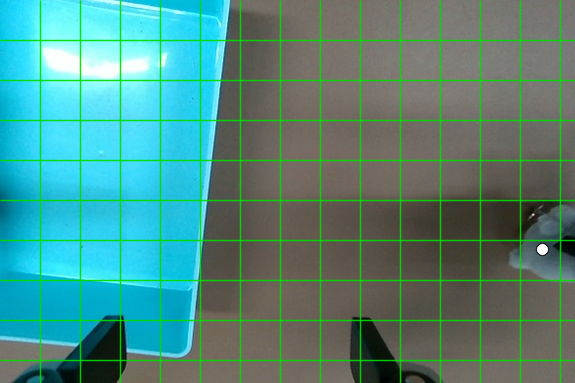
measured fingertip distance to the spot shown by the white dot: 384 millimeters
